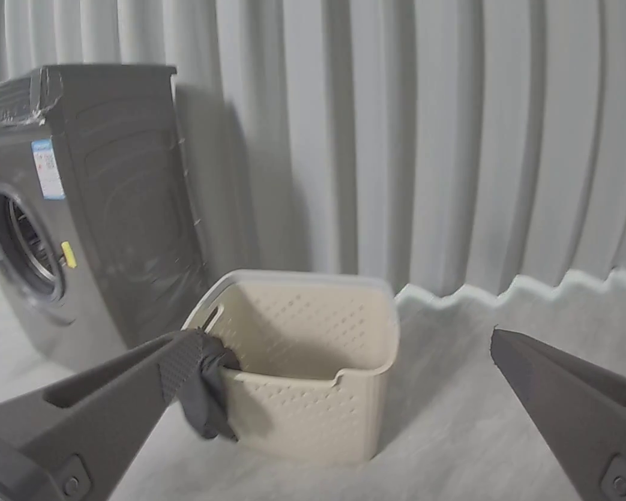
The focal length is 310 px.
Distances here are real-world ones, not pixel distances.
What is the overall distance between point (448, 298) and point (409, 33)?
897 millimetres

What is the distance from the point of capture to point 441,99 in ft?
2.49

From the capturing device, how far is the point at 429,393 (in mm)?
776

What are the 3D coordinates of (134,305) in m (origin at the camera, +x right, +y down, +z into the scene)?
(-0.410, 0.139, 0.683)

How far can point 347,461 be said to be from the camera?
24.97 inches

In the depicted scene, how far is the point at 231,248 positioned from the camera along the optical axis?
114.0 cm

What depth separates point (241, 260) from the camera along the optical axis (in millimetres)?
1178

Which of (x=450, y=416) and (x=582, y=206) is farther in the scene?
(x=582, y=206)

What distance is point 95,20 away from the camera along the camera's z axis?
2.542 feet

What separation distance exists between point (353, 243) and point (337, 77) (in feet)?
1.79

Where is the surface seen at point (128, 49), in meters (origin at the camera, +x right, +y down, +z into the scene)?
(-0.634, -0.626, 0.809)

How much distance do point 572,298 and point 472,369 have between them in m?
0.54

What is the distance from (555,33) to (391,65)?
516 mm

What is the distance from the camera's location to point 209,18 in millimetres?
770

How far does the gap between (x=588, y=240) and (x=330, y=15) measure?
118.1 cm

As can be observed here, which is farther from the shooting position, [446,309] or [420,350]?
[446,309]

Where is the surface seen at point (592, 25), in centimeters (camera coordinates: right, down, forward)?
(80.5, -59.8, 52.3)

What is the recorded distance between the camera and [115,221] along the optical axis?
610 millimetres

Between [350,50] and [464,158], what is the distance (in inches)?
18.36

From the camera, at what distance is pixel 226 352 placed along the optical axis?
0.52 meters

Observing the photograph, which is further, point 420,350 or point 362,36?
point 420,350
